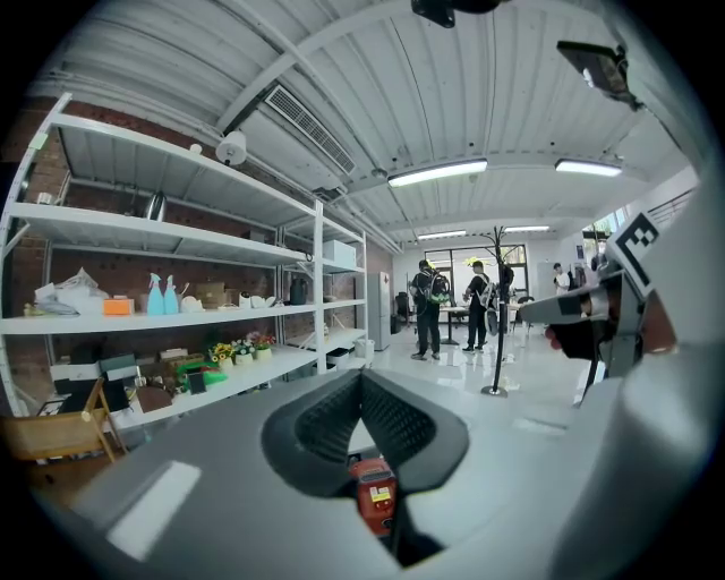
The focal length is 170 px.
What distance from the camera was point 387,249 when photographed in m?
5.170

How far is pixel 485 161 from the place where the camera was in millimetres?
1298

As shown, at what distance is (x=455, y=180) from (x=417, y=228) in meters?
1.608

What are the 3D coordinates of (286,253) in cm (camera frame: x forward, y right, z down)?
(112.3, -50.4, -26.0)

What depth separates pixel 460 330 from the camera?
4.262 m

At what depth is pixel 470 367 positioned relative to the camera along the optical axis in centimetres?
203.4

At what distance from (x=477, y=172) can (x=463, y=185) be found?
37.3 cm

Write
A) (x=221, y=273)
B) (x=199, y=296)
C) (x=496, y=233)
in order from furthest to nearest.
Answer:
(x=496, y=233), (x=221, y=273), (x=199, y=296)

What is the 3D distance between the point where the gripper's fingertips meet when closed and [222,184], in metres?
1.354

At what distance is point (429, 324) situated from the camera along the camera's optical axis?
2.636 metres

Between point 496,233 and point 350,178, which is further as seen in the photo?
point 350,178

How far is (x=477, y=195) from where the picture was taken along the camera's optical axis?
2.577m

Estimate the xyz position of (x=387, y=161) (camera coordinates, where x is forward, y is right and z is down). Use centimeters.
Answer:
(194.1, 38.6, -171.4)

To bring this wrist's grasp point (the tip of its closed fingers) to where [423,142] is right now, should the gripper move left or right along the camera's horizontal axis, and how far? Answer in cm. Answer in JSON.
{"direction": "right", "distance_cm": 74.2}

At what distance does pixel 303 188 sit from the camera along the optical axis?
1.906 m

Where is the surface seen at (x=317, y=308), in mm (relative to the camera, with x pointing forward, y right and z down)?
(1409, -343, 152)

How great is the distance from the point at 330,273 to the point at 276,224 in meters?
1.070

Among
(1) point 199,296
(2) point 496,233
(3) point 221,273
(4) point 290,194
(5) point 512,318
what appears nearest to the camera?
(1) point 199,296

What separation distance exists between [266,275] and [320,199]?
132.2cm

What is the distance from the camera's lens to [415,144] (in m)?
1.614

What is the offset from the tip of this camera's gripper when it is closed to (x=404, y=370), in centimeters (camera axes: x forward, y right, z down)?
(209.3, 63.0, 106.1)

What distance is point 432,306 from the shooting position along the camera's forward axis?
102.38 inches

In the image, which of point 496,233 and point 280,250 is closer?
point 280,250

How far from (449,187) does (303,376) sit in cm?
350.7

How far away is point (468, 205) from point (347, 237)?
279.1 centimetres

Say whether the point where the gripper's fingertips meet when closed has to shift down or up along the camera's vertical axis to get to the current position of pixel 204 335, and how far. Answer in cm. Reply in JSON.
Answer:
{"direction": "down", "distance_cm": 25.9}
